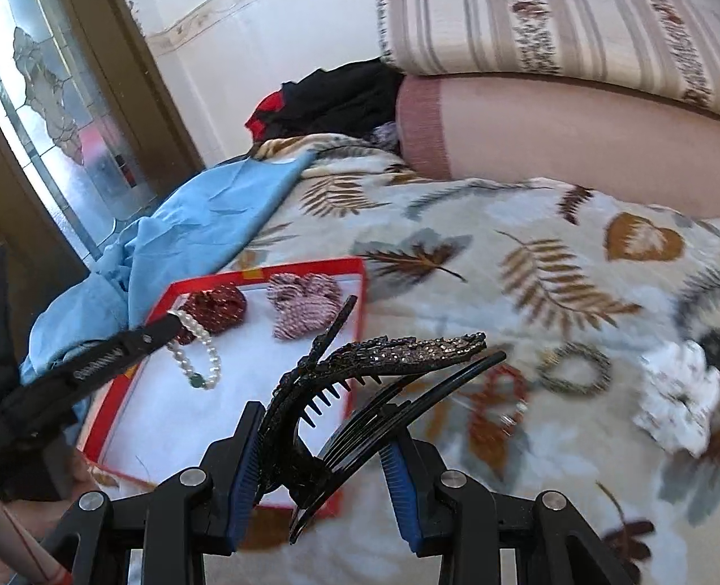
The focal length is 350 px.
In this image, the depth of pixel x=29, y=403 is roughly 0.09 metres.
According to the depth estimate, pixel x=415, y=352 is 0.11 metres from the camera.
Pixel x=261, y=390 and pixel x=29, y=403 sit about 0.21 metres from each other.
